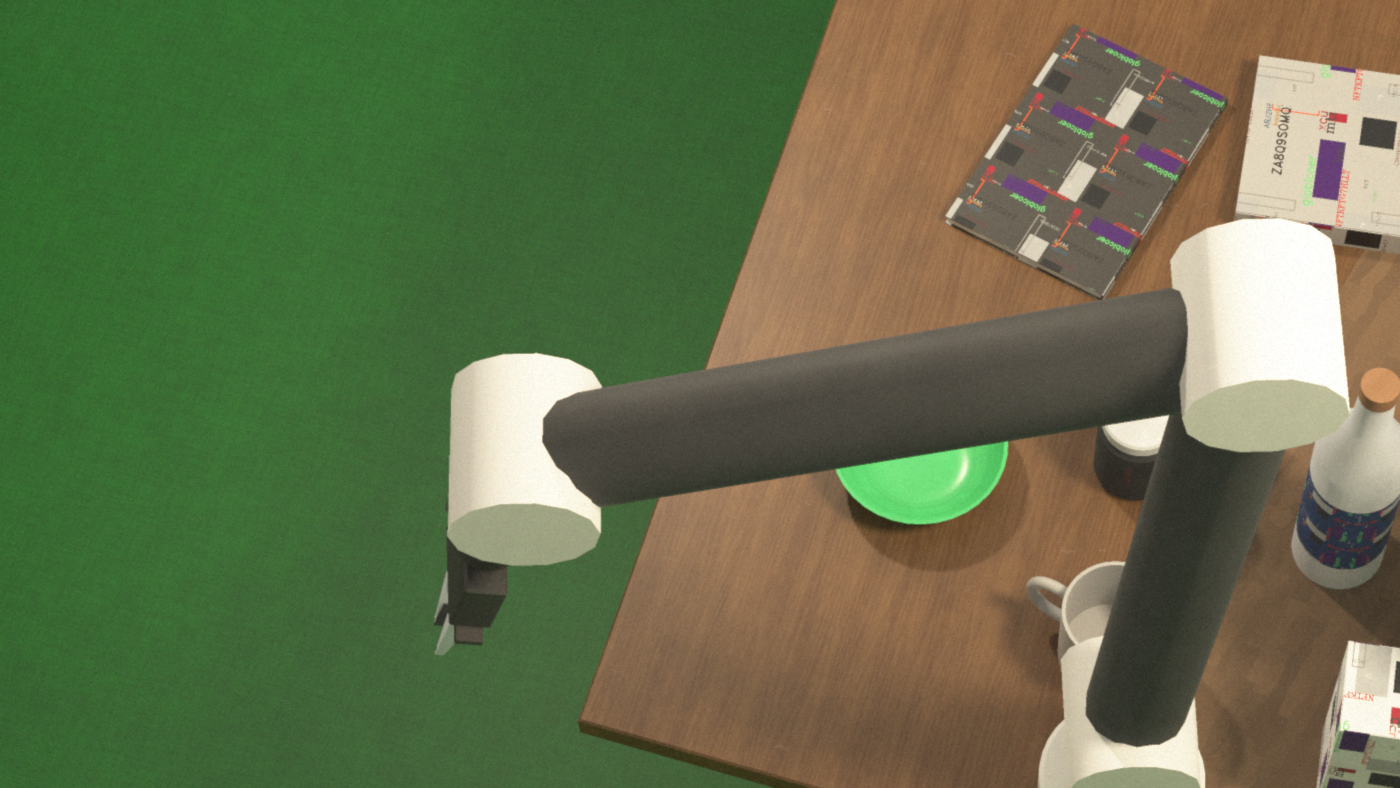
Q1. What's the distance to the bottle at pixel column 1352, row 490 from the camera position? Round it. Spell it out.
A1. Two hundred eighty-five centimetres.

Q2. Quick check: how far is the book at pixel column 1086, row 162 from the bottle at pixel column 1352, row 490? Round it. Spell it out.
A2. Forty-eight centimetres.

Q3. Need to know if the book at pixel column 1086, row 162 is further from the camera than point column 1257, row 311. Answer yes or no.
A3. Yes.

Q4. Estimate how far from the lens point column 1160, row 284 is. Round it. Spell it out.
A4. Three hundred fifteen centimetres.

